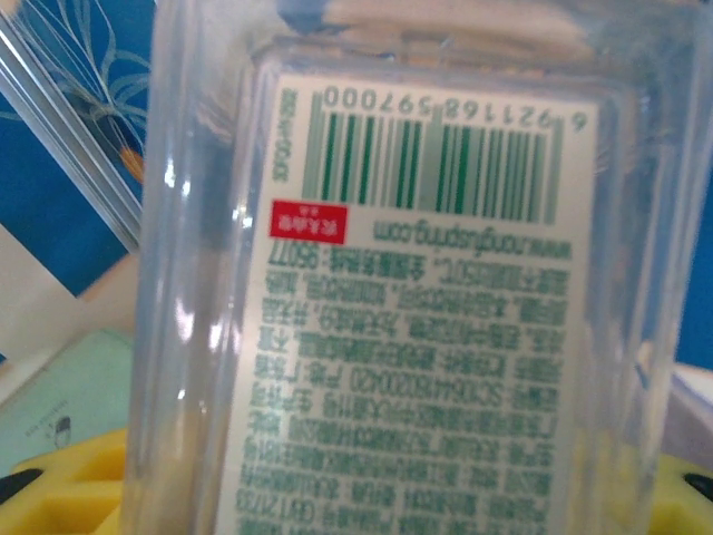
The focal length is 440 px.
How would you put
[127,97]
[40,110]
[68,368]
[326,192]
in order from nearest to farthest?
[326,192]
[127,97]
[40,110]
[68,368]

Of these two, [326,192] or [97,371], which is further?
[97,371]

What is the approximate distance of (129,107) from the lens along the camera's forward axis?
475mm

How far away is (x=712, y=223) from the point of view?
0.832 feet

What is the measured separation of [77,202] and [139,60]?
10.87 inches

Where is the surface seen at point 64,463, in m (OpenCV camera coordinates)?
(-0.043, 0.029, 0.064)

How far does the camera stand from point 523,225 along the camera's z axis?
0.059 meters

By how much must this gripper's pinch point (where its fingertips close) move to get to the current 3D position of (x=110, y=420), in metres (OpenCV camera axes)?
(-0.281, 0.142, 0.404)

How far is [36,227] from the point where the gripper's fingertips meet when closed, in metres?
0.628

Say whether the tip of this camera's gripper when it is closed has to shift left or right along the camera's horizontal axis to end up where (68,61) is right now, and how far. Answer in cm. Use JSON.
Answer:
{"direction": "left", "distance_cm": 31.2}

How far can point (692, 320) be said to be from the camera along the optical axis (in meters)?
0.304

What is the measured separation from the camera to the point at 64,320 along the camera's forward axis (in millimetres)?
614

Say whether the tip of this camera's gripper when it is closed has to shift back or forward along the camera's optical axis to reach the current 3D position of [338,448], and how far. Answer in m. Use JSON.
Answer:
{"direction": "back", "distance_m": 0.042}

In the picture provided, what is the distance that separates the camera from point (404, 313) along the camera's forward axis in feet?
0.181

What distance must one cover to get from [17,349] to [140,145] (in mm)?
321

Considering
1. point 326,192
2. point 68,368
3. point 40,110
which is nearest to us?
point 326,192

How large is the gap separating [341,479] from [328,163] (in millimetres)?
39

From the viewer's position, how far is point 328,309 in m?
0.054

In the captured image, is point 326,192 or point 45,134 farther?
point 45,134

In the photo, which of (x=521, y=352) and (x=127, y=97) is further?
(x=127, y=97)

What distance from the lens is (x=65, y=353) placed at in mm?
602

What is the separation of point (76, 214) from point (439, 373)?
675 millimetres

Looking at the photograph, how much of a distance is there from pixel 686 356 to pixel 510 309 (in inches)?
14.11

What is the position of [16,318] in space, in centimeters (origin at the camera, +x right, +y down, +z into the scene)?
(-43.9, 6.6, 56.2)

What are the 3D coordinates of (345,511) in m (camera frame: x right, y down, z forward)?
(-0.001, 0.029, 0.051)

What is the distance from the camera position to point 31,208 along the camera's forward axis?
550mm

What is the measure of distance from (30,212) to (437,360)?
0.655 meters
